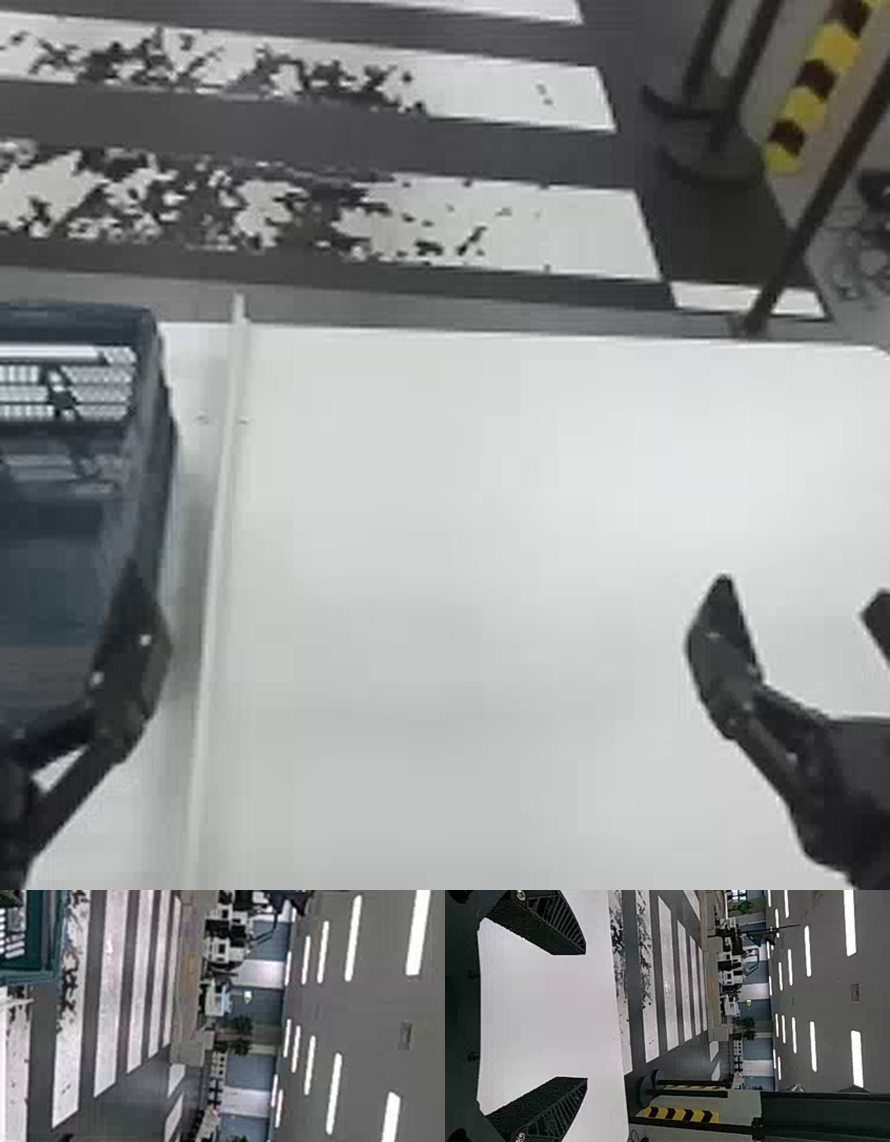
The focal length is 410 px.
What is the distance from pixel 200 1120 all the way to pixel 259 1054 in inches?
130.74

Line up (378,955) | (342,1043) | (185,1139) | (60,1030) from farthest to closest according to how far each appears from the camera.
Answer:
(185,1139), (342,1043), (378,955), (60,1030)

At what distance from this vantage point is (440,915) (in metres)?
3.69

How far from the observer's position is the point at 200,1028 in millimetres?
9794

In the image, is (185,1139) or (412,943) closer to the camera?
(412,943)

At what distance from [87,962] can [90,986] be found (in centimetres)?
20.8

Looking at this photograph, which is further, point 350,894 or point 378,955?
point 350,894

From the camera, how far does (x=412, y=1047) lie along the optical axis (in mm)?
3950

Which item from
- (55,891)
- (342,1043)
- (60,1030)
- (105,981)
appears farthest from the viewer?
(342,1043)

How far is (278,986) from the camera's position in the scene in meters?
14.29

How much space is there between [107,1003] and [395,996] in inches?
118.24

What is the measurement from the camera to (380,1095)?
15.035 feet

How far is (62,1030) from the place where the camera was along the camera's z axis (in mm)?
2524

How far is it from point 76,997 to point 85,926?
0.50m

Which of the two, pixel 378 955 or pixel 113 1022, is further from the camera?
pixel 378 955

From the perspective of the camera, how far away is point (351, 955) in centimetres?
637.1

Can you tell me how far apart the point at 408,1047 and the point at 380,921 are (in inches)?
76.80

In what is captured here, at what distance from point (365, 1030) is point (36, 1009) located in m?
4.29

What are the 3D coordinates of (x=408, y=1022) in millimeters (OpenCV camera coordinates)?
(1723, 65, 4033)

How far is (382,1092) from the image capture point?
455.7 centimetres

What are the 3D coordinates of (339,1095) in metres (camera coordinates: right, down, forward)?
(1.696, 1.187, 6.232)

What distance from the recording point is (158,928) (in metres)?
4.96

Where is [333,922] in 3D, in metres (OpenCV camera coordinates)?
(2.050, -1.750, 7.997)
